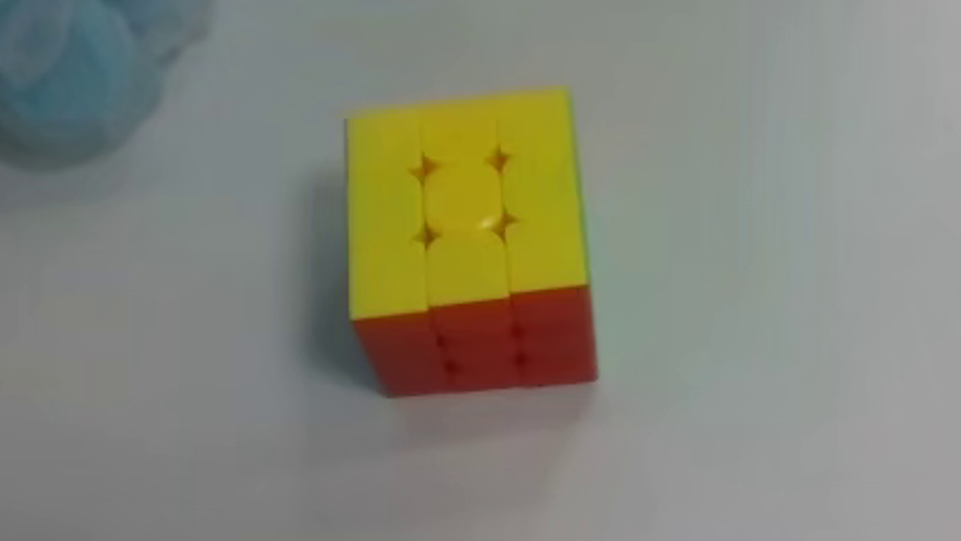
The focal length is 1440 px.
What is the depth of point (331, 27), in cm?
35.8
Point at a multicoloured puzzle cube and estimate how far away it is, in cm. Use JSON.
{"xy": [468, 224], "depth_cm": 27.3}
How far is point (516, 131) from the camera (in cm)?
28.1
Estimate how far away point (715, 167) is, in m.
0.332
